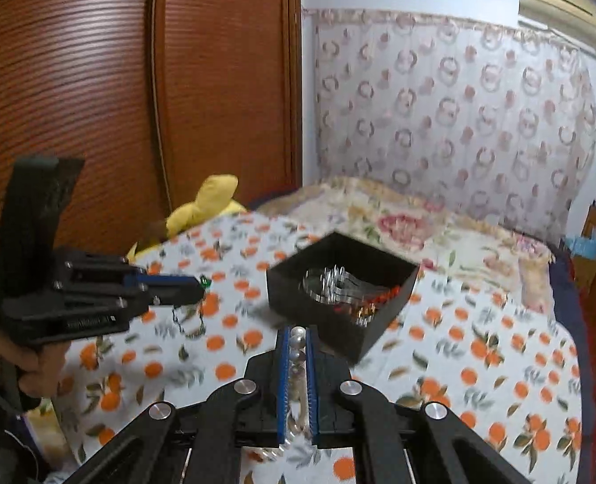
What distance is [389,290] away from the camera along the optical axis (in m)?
0.33

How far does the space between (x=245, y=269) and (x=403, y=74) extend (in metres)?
2.02

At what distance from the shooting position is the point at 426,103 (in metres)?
1.68

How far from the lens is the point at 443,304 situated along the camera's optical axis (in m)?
0.32

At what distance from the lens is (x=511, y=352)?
0.24 m

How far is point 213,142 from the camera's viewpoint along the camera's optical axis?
991 millimetres

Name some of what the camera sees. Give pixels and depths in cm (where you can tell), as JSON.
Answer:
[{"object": "pearl necklace", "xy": [297, 358]}, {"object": "wooden wardrobe", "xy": [120, 100], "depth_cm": 65.0}]

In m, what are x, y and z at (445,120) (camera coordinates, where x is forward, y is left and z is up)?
(1.654, -1.068, 0.911)

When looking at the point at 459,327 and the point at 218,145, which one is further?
the point at 218,145

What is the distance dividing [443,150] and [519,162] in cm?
61.4

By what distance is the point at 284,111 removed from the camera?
4.222 ft

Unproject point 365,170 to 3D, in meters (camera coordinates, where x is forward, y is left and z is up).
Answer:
(2.198, -0.558, 0.605)

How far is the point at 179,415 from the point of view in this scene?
0.06 m

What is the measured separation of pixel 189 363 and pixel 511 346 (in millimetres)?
382

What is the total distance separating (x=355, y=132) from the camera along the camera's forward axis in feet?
6.89

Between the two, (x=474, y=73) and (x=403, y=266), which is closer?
(x=403, y=266)

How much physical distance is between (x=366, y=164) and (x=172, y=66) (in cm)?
175.4

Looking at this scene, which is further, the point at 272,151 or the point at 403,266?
the point at 272,151
